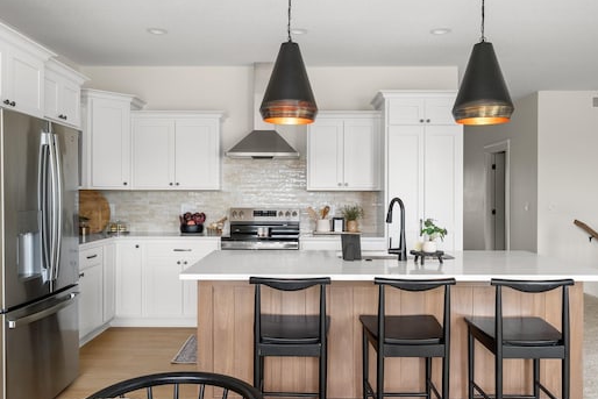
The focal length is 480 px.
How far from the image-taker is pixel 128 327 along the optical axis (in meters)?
5.02

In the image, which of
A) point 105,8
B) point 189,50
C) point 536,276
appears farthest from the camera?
point 189,50

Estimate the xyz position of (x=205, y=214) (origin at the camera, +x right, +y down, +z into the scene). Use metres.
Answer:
(-1.10, 0.18, 5.62)

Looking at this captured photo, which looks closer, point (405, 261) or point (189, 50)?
point (405, 261)

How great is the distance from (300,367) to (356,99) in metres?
3.50

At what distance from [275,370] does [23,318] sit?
1520mm

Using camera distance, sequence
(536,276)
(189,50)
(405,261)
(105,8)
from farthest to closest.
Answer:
1. (189,50)
2. (105,8)
3. (405,261)
4. (536,276)

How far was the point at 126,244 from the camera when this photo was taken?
4.95 meters

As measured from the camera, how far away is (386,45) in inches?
186

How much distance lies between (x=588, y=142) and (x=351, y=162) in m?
3.82

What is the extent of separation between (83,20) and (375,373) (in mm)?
3629

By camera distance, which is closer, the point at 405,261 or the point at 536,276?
the point at 536,276

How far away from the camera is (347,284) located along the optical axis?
2.93 metres

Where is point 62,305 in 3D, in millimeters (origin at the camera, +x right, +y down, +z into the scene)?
(-1605, 717, 3258)

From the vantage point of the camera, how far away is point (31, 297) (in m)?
2.92

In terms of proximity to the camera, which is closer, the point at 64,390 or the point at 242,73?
the point at 64,390

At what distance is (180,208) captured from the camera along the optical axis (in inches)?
223

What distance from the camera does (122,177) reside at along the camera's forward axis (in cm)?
517

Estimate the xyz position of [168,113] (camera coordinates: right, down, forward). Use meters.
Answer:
(-1.43, -0.94, 5.24)

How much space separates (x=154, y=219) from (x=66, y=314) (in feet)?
7.72

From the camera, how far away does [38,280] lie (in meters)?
2.99

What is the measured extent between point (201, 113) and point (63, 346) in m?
2.80

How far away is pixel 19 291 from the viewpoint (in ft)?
9.18
